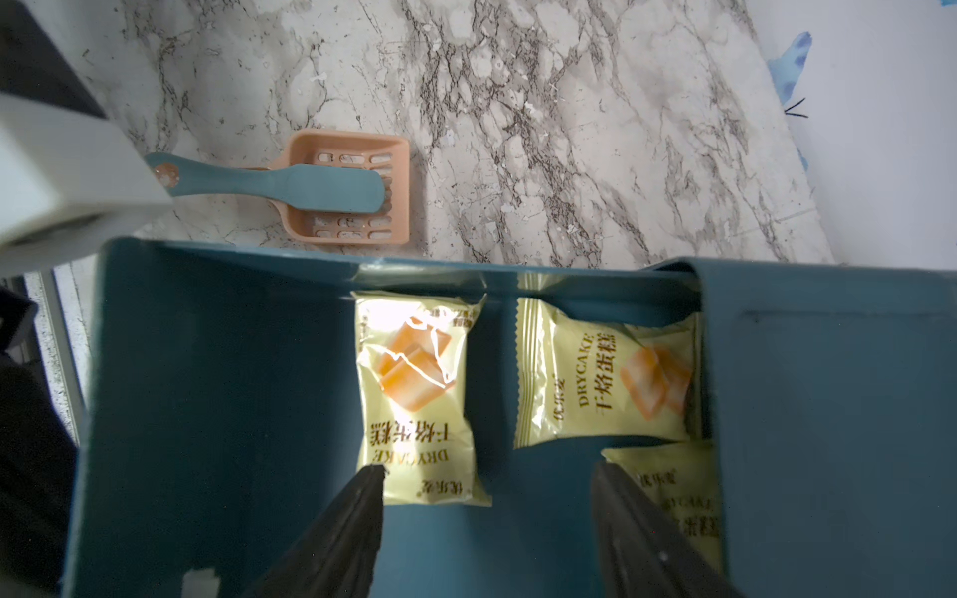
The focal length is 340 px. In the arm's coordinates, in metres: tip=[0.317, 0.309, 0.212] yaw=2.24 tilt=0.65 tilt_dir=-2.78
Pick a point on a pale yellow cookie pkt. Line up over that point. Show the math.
Pale yellow cookie pkt: pixel (410, 331)
Where the gripper would land: (467, 461)
Error right in the picture ≈ -0.022 m
Error up in the picture ≈ 0.043 m
Picture right, in the arm's axes = (cos(yaw), sin(yaw)) = (cos(2.24), sin(2.24)) = (-0.620, 0.784)
Picture up, in the arm's axes = (-sin(yaw), cos(yaw)) = (-0.784, -0.620)
Move = error right · picture right + error up · picture up = -0.022 · (-0.620, 0.784) + 0.043 · (-0.784, -0.620) = (-0.020, -0.044) m
New position = tip + move = (0.317, 0.309) + (-0.020, -0.044) = (0.297, 0.265) m
Distance to move = √((-0.020)² + (-0.044)²) = 0.048 m
Lined up already (within 0.02 m)? 0.048 ≥ 0.02, so no
